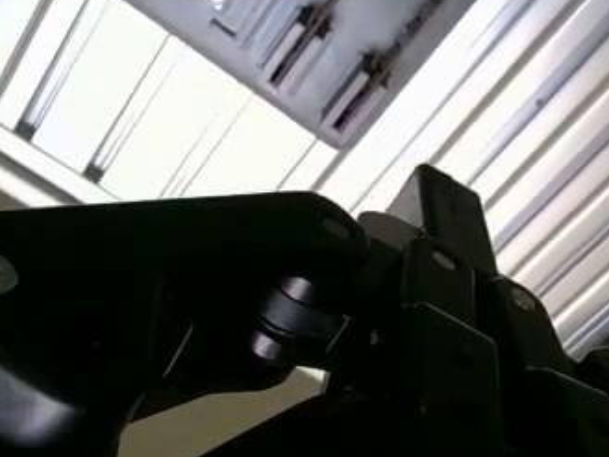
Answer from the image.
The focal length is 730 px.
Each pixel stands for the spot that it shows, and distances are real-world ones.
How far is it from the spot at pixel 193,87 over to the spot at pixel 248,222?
I get 28.4cm.
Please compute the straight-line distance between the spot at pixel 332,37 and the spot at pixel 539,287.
18.4cm or so.
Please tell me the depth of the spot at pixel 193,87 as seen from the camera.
Maybe 37.6cm.
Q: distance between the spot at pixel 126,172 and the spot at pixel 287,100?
Roughly 10.1cm in a straight line.
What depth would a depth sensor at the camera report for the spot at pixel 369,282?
Maybe 10.9cm.
